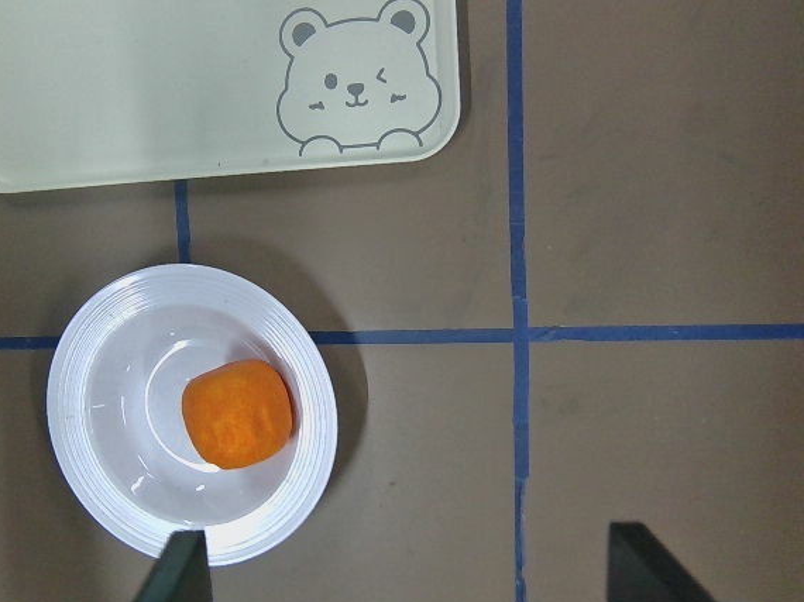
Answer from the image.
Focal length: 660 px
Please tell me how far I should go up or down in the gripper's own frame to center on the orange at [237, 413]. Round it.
down 4 cm

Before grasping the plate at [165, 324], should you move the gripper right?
no

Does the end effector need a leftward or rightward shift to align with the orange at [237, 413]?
left

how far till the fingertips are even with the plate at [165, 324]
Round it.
32 cm

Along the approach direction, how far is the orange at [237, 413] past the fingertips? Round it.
26 cm

